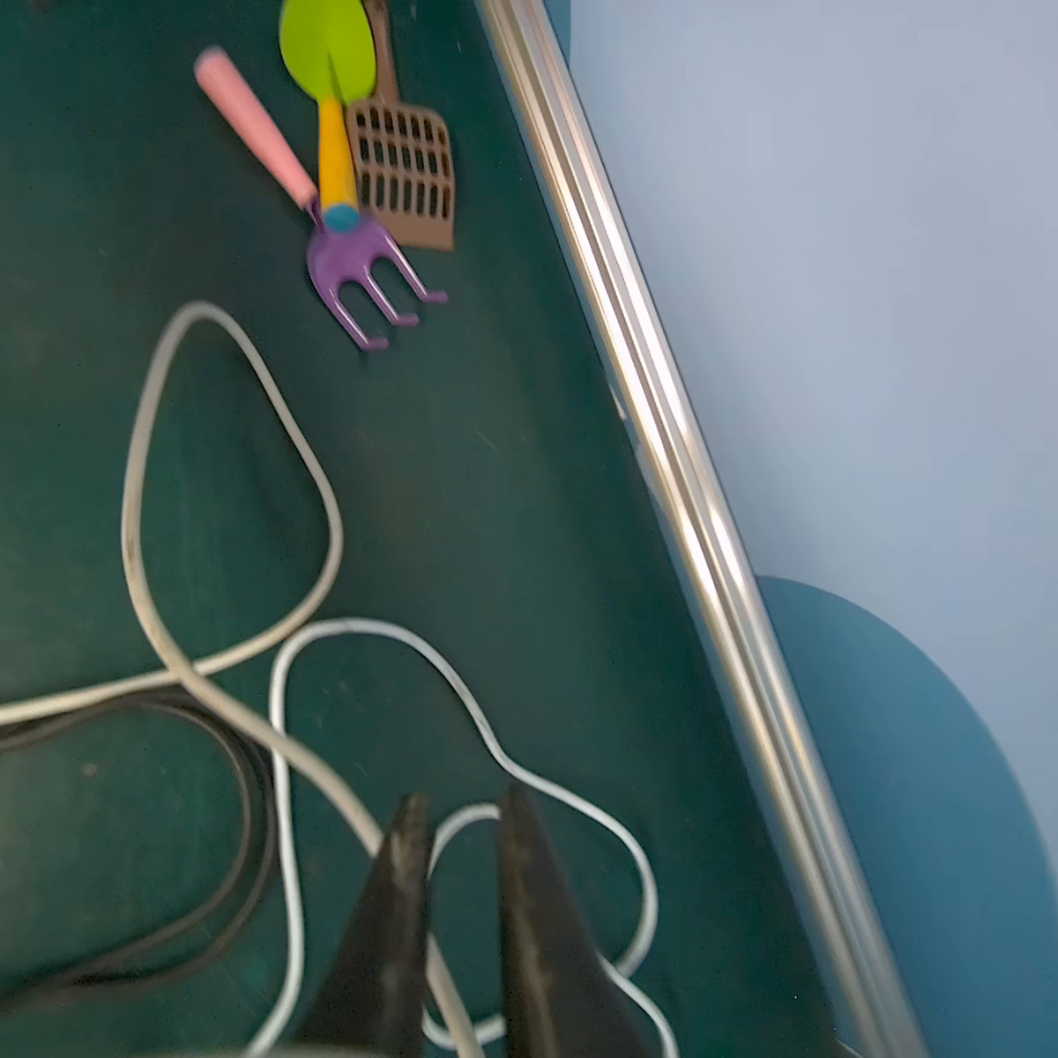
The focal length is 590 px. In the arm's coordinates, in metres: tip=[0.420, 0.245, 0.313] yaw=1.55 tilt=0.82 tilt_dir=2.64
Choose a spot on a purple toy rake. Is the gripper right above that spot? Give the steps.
Purple toy rake: at (343, 255)
Where the gripper would land: (235, 702)
Offset right in the picture ≈ 0.044 m
Offset up in the picture ≈ 0.282 m
Picture right, in the arm's axes = (cos(yaw), sin(yaw)) = (cos(1.55), sin(1.55)) = (0.021, 1.000)
Picture up, in the arm's axes = (-sin(yaw), cos(yaw)) = (-1.000, 0.021)
Move = offset right × picture right + offset up × picture up = 0.044 × (0.021, 1.000) + 0.282 × (-1.000, 0.021) = (-0.281, 0.050) m
Target = tip + move = (0.420, 0.245) + (-0.281, 0.050) = (0.139, 0.295) m
Length of the move = √((-0.281)² + 0.050²) = 0.285 m
Lined up (within 0.02 m)? 0.285 ≥ 0.02, so no
